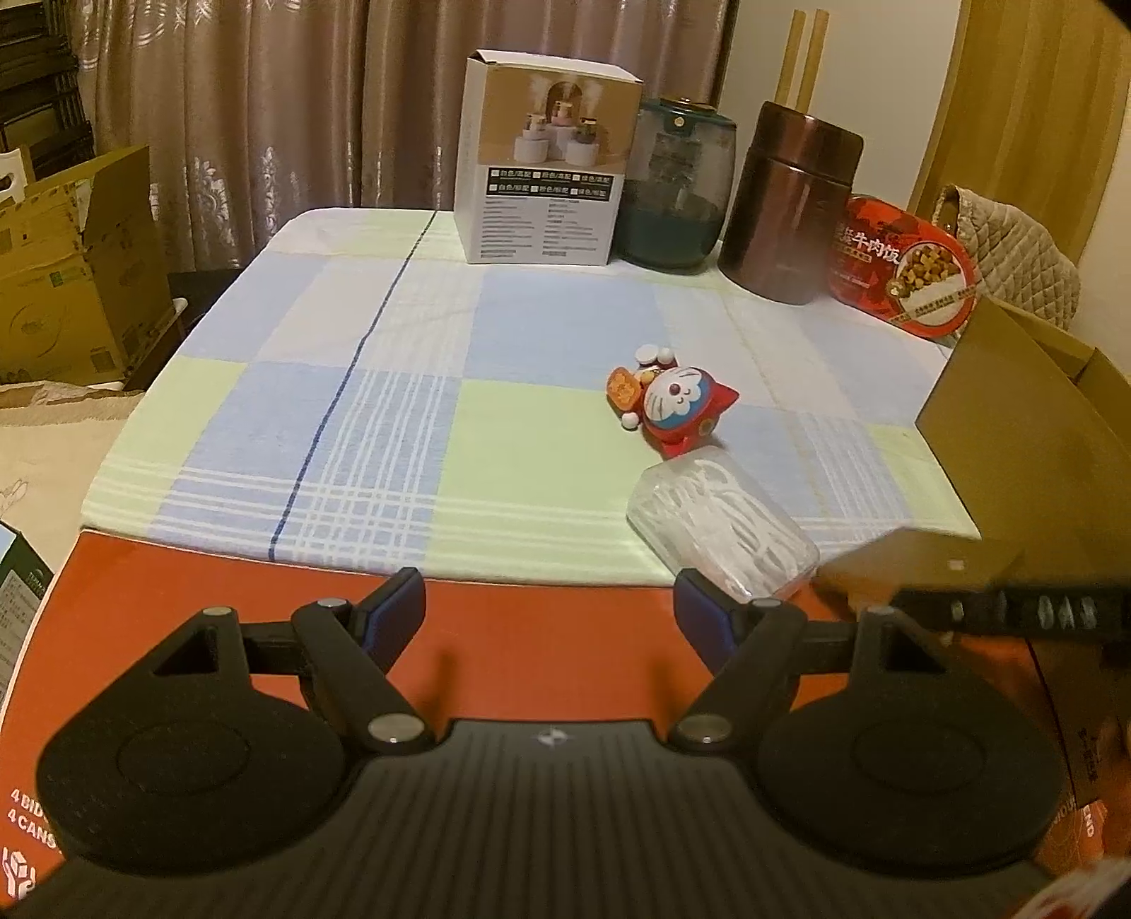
- If the red toy were tagged 'large' and the brown canister tagged 'small', would the tags be wrong?
= yes
- If this photo were flipped upside down, would the red toy appear below the brown canister?
= no
- If the wrist turned the camera away from the brown canister, would it be turning left or right?
= left
- Which would take more copies to span the length of a table: the brown canister or the red toy?
= the red toy
- In standard image coordinates, is the x value of the brown canister less than half the image width?
= no
